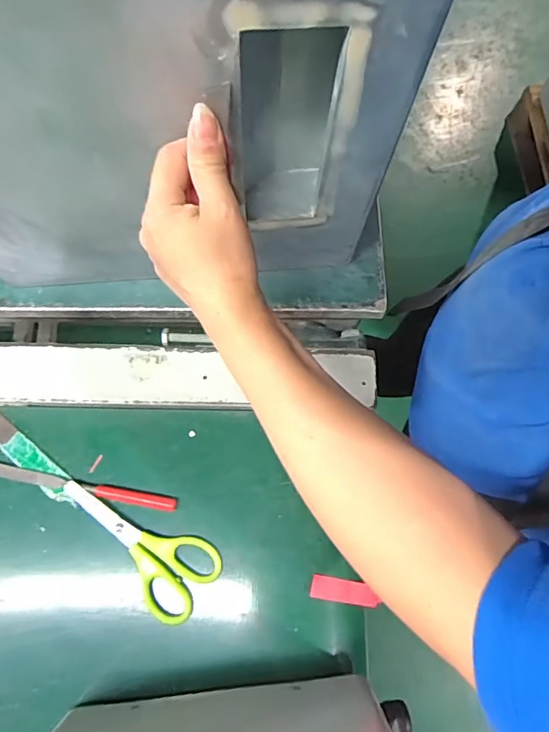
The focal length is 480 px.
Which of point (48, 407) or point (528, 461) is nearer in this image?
point (528, 461)

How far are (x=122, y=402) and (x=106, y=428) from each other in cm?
2.5

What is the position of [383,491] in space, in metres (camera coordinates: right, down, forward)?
(0.044, 0.051, 0.196)

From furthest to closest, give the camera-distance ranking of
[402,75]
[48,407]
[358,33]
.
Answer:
[48,407] → [402,75] → [358,33]

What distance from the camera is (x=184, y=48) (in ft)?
0.717

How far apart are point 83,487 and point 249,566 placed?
14.0 cm

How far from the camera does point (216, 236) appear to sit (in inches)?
9.54

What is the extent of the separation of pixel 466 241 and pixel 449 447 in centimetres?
102.5

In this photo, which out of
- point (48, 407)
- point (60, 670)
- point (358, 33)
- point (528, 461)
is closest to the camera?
point (358, 33)

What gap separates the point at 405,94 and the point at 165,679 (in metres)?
0.401

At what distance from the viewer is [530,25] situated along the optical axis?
1500 millimetres

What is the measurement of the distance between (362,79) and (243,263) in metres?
0.110

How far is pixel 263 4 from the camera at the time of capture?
7.98 inches

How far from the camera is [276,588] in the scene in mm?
356

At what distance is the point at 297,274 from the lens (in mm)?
435

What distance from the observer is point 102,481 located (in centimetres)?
37.2

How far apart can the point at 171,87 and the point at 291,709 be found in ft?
1.185

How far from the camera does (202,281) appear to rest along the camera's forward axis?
243 mm

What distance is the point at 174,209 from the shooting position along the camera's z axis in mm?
243

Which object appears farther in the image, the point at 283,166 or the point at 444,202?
the point at 444,202

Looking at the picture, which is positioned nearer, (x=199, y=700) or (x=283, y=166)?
(x=199, y=700)

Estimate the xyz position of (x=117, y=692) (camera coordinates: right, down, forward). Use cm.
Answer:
(-11.0, 22.9, 33.8)

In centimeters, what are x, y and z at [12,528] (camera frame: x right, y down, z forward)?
(-20.0, 12.4, 36.8)
